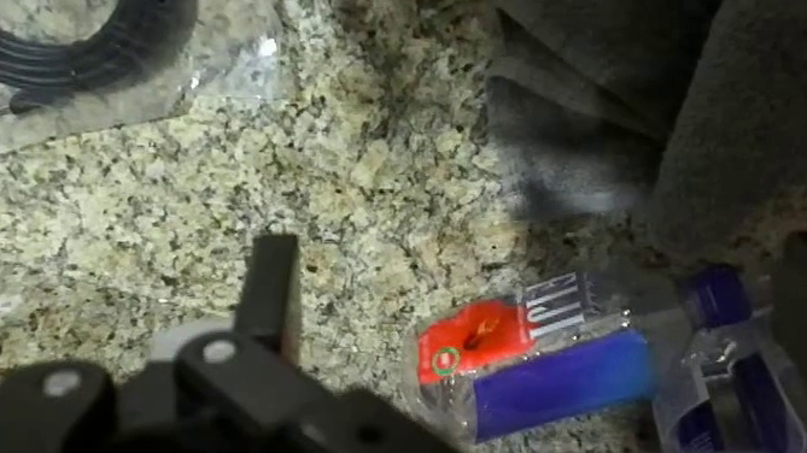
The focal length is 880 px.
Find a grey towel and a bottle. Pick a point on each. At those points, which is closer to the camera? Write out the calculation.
Grey towel: at (714, 31), depth ~ 33.0 cm
Bottle: at (553, 351), depth ~ 45.4 cm
Compare the depths: 33.0 < 45.4
Closer: grey towel
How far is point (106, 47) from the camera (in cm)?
40.1
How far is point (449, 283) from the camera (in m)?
0.500
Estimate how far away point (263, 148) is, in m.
0.454
